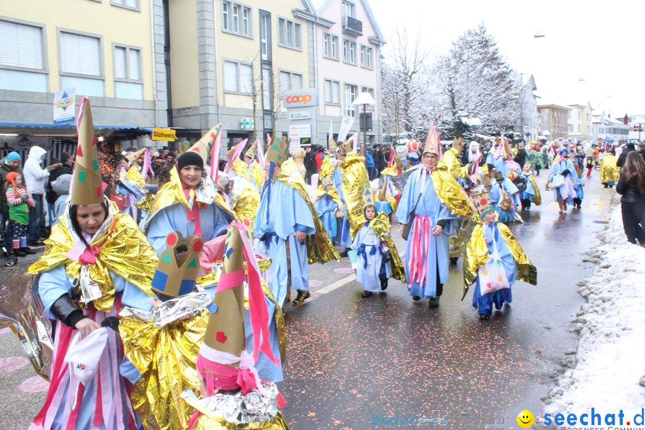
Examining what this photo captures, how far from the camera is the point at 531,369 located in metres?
4.51

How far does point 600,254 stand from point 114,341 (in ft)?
27.0

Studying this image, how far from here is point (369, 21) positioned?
3695 cm

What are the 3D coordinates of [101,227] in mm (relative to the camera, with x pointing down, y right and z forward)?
(68, -1243, 3020)

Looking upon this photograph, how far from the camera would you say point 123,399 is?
3.12 metres

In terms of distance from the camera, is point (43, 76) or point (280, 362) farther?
point (43, 76)

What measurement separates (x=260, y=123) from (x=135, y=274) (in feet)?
81.1

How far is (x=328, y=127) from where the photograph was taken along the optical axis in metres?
32.3

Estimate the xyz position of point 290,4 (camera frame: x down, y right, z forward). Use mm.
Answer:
(-11390, -1744, 28974)

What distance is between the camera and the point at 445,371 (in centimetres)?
451

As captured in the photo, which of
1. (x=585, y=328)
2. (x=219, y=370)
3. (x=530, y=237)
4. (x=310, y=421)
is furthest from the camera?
(x=530, y=237)

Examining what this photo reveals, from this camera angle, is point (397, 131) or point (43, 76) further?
point (397, 131)

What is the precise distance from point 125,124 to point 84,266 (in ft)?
60.7

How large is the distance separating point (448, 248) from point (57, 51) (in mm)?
16266

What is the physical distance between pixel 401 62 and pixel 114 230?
3153cm

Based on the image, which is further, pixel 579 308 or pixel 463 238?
pixel 463 238

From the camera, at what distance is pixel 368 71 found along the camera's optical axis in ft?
121

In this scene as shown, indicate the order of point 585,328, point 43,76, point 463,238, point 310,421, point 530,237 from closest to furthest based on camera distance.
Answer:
point 310,421
point 585,328
point 463,238
point 530,237
point 43,76

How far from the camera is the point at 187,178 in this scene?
12.8 feet

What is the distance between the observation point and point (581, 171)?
915 inches

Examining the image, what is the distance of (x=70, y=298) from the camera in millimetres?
2962

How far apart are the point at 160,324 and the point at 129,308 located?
311 mm

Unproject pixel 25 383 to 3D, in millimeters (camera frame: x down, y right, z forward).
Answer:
(1381, -2434, 4409)
